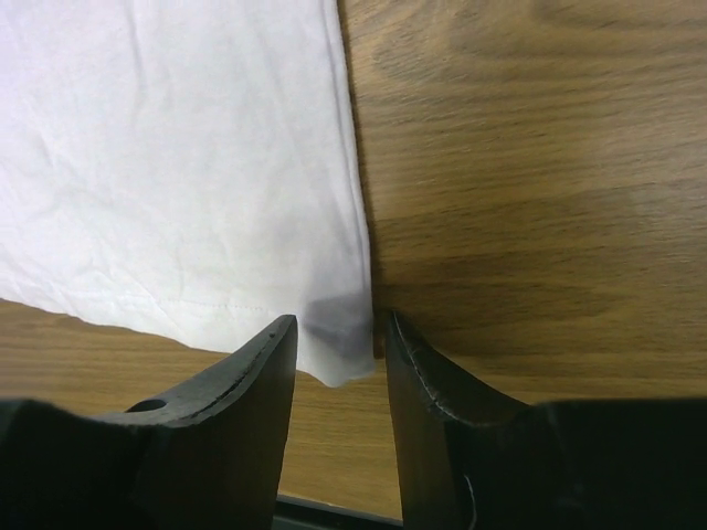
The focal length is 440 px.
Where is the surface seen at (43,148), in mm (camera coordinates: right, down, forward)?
(-134, -51, 186)

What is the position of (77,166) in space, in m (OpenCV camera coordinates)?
(-0.117, -0.043, 0.181)

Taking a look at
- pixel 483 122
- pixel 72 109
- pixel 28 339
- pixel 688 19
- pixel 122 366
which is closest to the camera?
pixel 688 19

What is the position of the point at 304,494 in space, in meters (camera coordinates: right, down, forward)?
(-0.026, 0.115, 0.221)

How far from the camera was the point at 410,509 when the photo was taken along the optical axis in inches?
3.50

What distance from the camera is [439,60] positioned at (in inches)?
4.32

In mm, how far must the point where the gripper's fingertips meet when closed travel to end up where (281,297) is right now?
30

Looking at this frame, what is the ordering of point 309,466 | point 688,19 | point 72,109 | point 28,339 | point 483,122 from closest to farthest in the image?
point 688,19 → point 483,122 → point 72,109 → point 309,466 → point 28,339

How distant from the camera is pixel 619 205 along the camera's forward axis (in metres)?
0.108

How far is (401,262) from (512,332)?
4.1 cm

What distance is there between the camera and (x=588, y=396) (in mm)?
134

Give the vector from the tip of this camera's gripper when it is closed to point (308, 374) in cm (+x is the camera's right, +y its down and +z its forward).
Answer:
(-1.4, 2.5, 3.1)

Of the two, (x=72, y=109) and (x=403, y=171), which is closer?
(x=403, y=171)

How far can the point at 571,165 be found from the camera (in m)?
0.108

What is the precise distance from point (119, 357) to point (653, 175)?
0.251 metres

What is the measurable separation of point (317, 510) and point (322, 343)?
11.2 centimetres

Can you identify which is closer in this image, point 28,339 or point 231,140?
point 231,140

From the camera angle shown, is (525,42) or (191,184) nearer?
(525,42)

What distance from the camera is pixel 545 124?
0.107m

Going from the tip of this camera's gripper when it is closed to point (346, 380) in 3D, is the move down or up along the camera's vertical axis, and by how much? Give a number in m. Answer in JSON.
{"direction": "down", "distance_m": 0.025}

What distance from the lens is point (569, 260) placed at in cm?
11.8

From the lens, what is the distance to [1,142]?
0.196m

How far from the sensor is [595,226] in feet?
0.367

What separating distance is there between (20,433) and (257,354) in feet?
0.237

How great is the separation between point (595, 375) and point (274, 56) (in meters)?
0.134

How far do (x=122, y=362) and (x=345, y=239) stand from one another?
0.168 m

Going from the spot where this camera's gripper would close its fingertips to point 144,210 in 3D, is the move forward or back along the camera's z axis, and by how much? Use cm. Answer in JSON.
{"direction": "forward", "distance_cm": 2.7}
